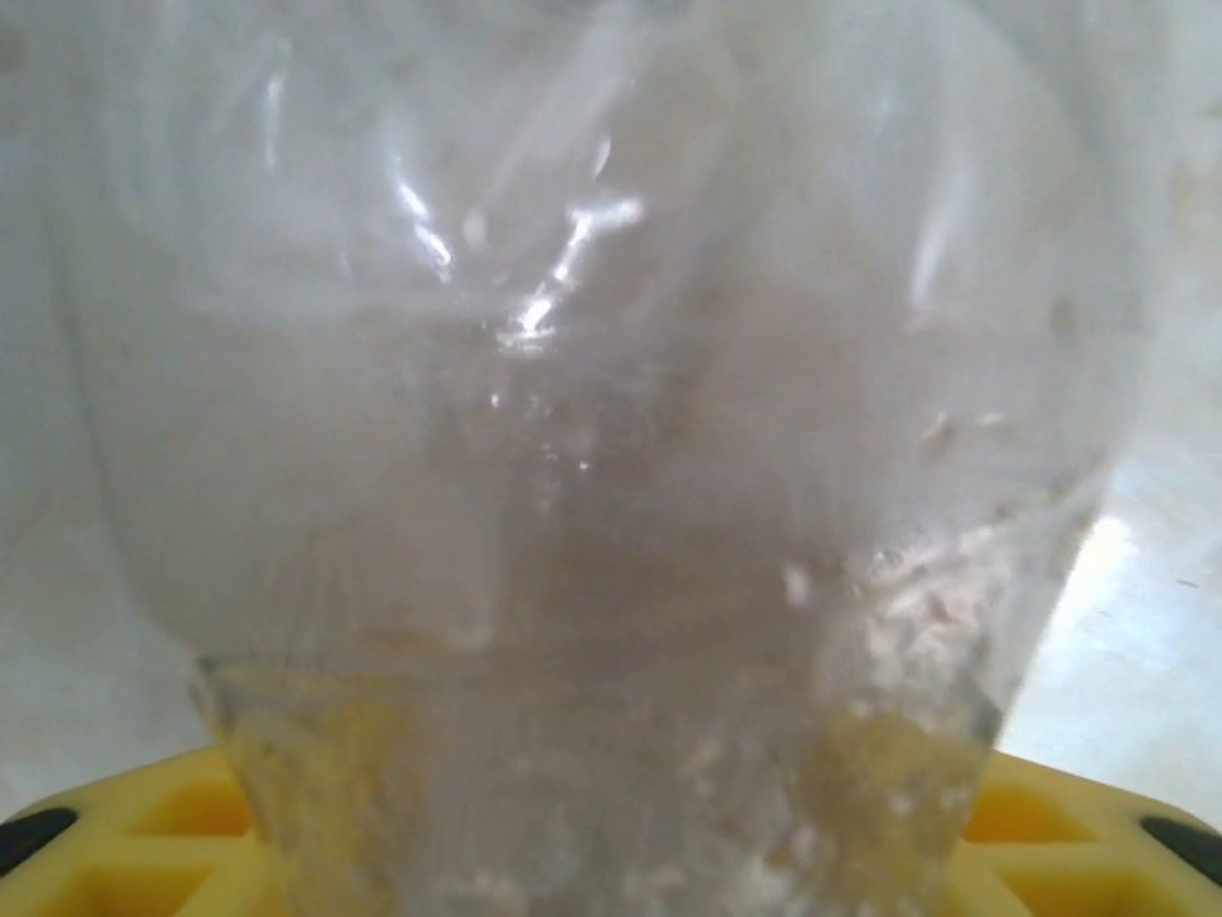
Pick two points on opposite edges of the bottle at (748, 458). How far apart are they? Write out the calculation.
Real size: about 12.5 cm
Edge pixels: (104, 458), (1110, 458)
Size in the image = 1110 - 104 = 1006 px
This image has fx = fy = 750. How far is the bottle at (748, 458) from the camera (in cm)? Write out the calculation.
Depth = focal length * real size / size in the image = 750 * 12.5 / 1006 = 9.3 cm
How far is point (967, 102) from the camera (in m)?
0.08
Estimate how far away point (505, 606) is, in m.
0.10
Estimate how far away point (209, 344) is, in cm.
9.3
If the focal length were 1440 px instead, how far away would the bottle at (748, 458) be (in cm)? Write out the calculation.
Depth = focal length * real size / size in the image = 1440 * 12.5 / 1006 = 17.9 cm
